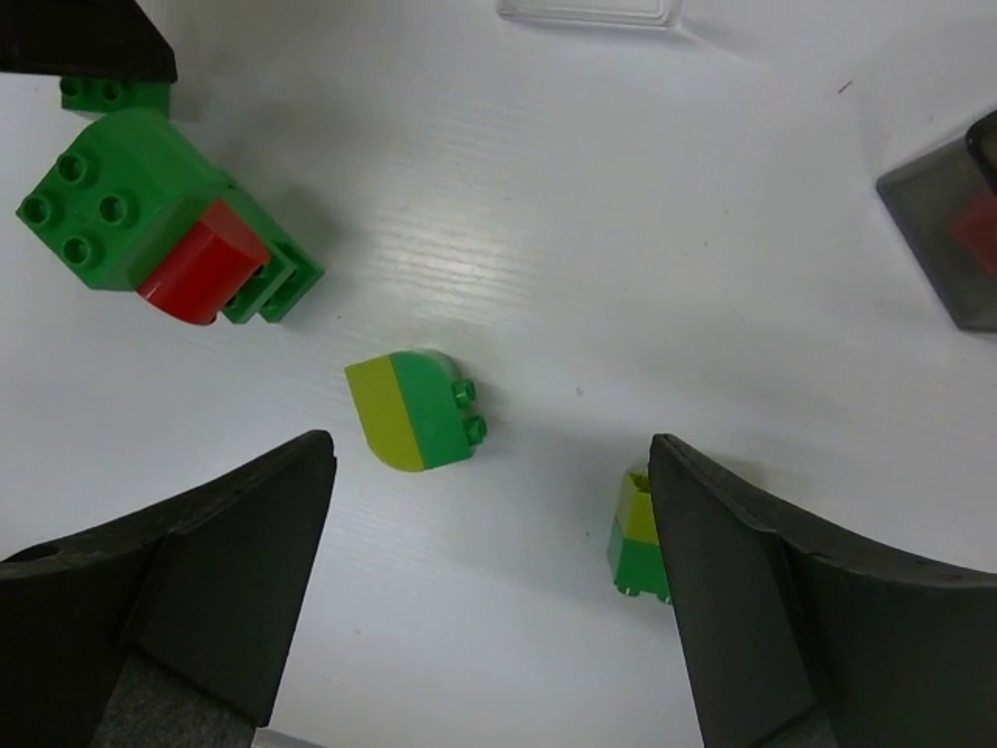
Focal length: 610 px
Q: To list the green brick @ x=438, y=398 after the green lego @ x=130, y=187 when naming things across the image from one edge to the other, which edge, right or left, do you begin at?
A. right B. left
A: B
Q: Plotting raw top-origin pixel (x, y) centers on a standard y-up chart, which point sits nearer the chart's top, the green brick @ x=438, y=398 or the green lego @ x=130, y=187?
A. the green brick B. the green lego
A: A
Q: For a grab at the centre of this view, which way would the grab be too far relative to the green lego @ x=130, y=187, left or right?
A. right B. left
A: A
